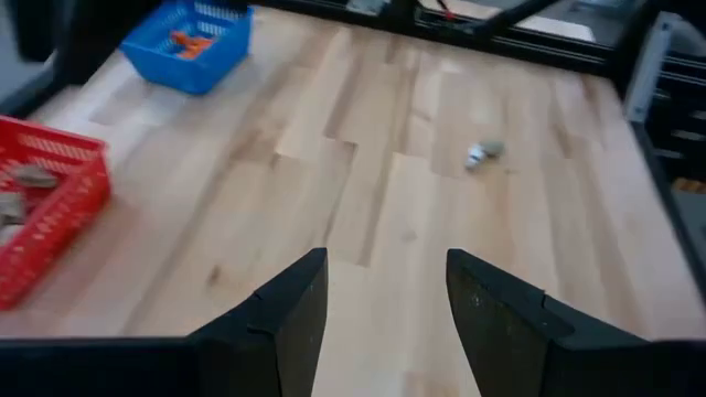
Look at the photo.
closer one (the spot at (181,333), the spot at (426,106)):
the spot at (181,333)
nearer item, the spot at (270,109) vs the spot at (669,141):
the spot at (270,109)
dist the spot at (556,238) to the spot at (270,109):
356 mm
larger camera distance the spot at (157,22) or the spot at (556,238):
the spot at (157,22)
the spot at (510,190) range from camera:
402 mm
the spot at (181,333) → the spot at (157,22) length:
405 mm
